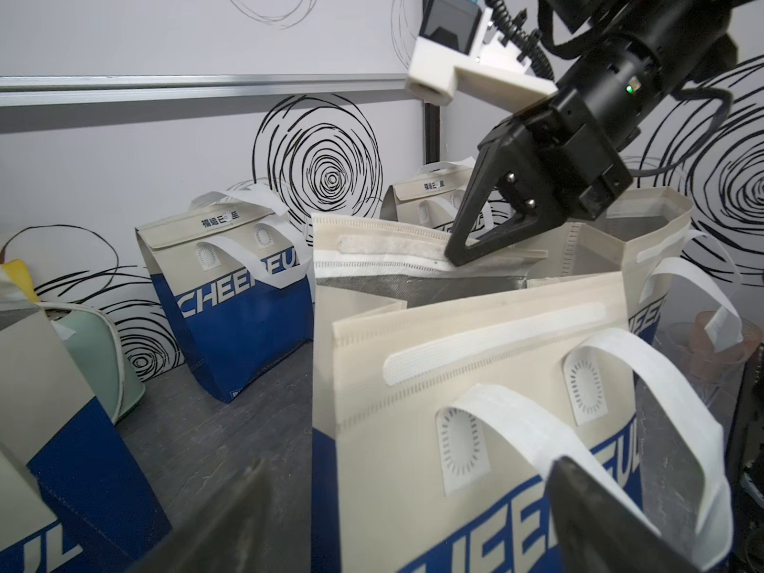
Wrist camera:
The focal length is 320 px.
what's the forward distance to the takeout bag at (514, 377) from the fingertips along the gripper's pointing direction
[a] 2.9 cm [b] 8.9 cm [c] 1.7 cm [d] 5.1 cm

[d] 5.1 cm

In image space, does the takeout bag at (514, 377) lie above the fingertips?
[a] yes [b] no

[a] yes

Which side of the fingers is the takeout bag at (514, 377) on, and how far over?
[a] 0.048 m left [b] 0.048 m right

[b] 0.048 m right

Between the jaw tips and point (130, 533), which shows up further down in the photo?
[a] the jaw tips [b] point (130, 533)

[b] point (130, 533)

